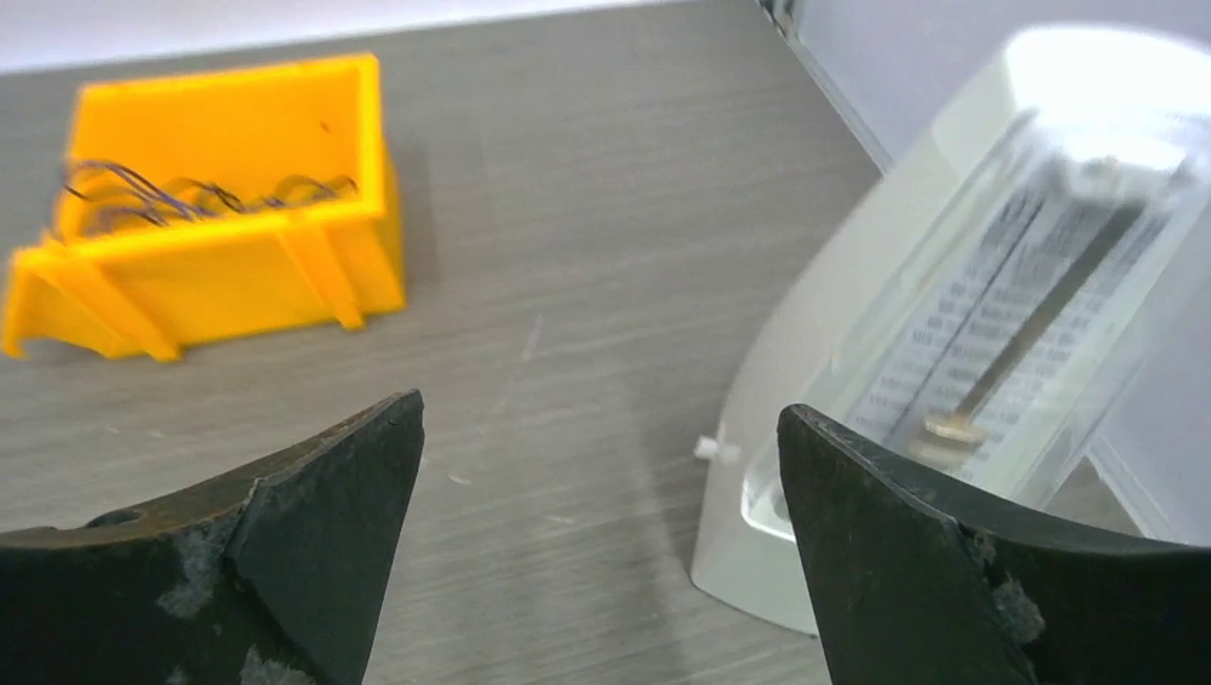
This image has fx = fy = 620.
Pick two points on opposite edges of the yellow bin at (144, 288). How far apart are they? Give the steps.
Real size ~ 13.4 cm
Edge pixels: (179, 76), (208, 341)
Size in the image = sqrt((208 - 179)**2 + (341 - 76)**2) = 267 px
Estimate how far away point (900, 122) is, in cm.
43.4
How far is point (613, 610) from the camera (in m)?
0.242
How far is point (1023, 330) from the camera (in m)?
0.129
